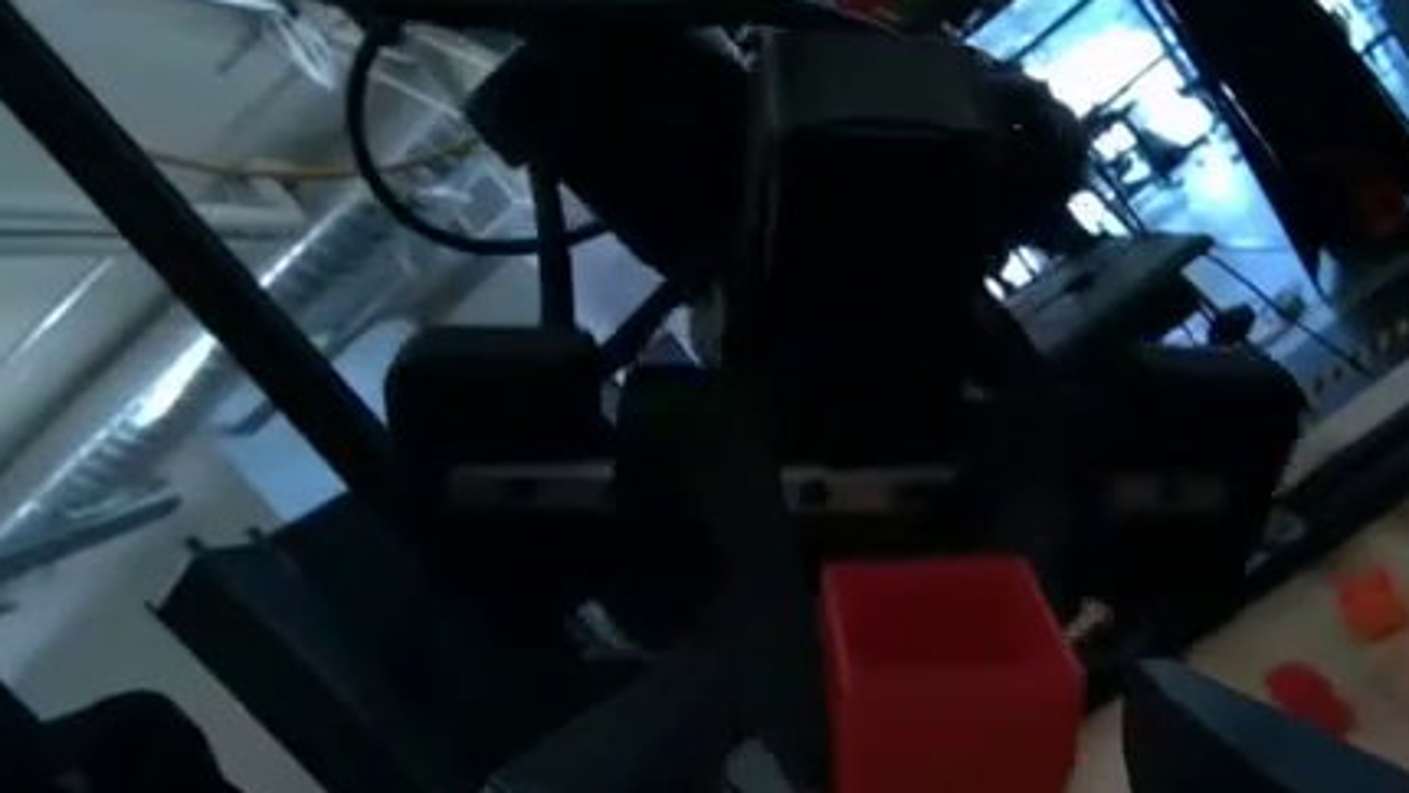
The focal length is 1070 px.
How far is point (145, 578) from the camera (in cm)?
444.5
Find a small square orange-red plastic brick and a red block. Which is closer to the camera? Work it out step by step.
Small square orange-red plastic brick: pixel (1374, 607), depth ≈ 55.8 cm
Red block: pixel (951, 670), depth ≈ 13.3 cm
Comparison: 13.3 < 55.8
Closer: red block
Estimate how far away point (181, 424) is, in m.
4.50
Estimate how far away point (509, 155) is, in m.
0.27
